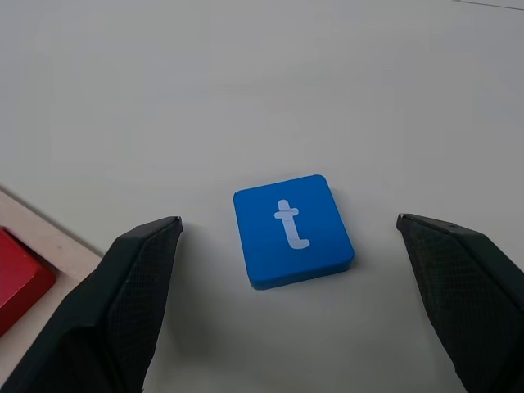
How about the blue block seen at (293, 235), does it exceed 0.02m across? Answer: yep
